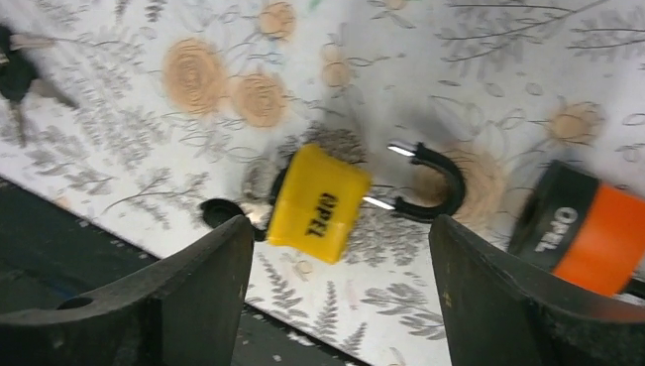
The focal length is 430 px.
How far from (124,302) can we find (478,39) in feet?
0.525

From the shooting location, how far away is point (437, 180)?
194mm

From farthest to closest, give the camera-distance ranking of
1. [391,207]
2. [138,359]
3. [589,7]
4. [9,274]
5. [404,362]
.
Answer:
[9,274] > [404,362] > [391,207] > [589,7] > [138,359]

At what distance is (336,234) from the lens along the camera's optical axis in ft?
0.626

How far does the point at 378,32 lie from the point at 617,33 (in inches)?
3.68

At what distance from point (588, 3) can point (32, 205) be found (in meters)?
0.344

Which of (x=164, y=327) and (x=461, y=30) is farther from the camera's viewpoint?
(x=461, y=30)

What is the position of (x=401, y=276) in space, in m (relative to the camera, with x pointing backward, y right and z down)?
(-0.212, 0.040, 0.046)

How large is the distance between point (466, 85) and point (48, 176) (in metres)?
0.268

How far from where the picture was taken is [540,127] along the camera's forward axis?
0.566 feet

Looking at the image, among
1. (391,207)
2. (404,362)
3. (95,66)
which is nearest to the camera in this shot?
(391,207)

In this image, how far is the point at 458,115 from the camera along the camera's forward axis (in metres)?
0.184

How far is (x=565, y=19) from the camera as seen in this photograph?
0.524ft

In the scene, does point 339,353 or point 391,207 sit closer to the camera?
point 391,207

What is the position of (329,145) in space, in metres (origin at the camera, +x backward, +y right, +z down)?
(-0.209, 0.004, -0.018)

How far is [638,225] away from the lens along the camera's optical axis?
0.151m

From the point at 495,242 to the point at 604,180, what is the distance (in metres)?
0.051

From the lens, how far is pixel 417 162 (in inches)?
7.23

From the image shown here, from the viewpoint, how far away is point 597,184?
6.05 inches

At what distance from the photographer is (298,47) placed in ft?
0.665

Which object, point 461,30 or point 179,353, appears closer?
point 179,353

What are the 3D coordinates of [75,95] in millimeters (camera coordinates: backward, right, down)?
(-262, -148, -53)

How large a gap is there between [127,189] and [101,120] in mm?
44
